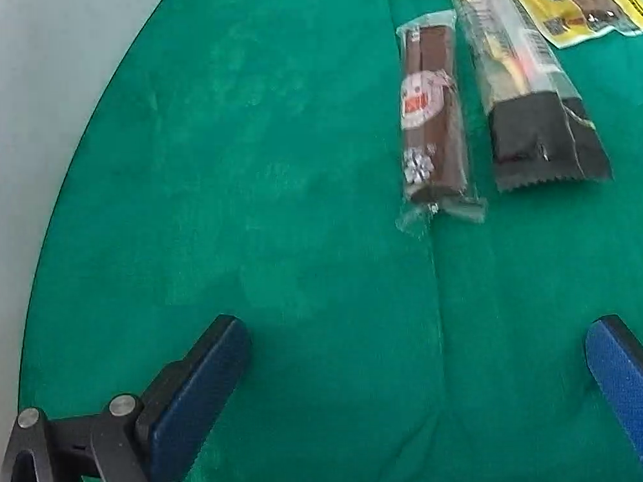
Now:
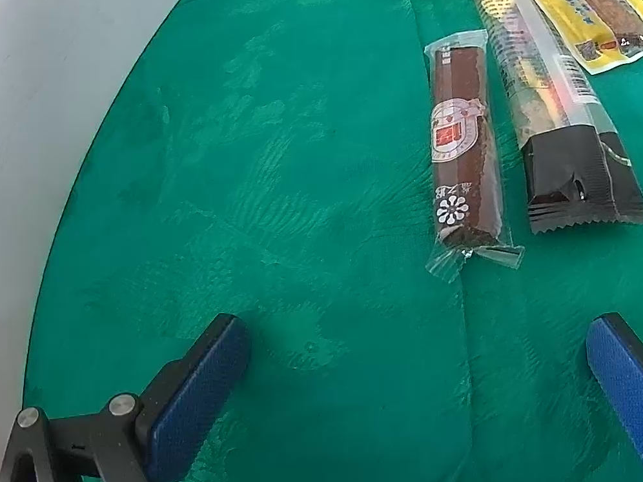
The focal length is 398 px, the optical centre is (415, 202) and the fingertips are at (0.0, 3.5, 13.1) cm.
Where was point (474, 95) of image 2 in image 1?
[440, 67]
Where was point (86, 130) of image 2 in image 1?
[80, 116]
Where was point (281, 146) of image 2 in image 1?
[263, 121]
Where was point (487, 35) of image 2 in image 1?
[455, 15]
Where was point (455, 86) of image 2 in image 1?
[423, 61]
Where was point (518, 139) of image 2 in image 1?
[484, 107]
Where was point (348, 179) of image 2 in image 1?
[325, 147]
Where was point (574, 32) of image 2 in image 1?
[541, 9]
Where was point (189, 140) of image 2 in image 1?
[177, 121]
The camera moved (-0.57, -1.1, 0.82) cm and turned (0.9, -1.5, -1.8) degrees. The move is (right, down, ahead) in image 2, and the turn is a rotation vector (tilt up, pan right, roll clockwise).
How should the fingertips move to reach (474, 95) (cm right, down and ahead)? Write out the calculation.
In image 1: (440, 67)
Lens distortion: too large to triangulate
Depth ≈ 14.1 cm
Right of the camera ≈ 2.2 cm
Down from the camera ≈ -3.9 cm
Offset = (right, down, depth) - fingertips = (2.2, -3.9, 14.1) - (0.0, 3.5, 13.1) = (2.2, -7.4, 1.0) cm
Between the fingers? no
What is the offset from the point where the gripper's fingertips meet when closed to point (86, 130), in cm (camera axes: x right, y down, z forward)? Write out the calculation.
In image 1: (80, 116)
Lens distortion: too large to triangulate
Depth ≈ 15.4 cm
Right of the camera ≈ -17.4 cm
Down from the camera ≈ -3.8 cm
Offset = (right, down, depth) - fingertips = (-17.4, -3.8, 15.4) - (0.0, 3.5, 13.1) = (-17.4, -7.3, 2.3) cm
Between the fingers? no
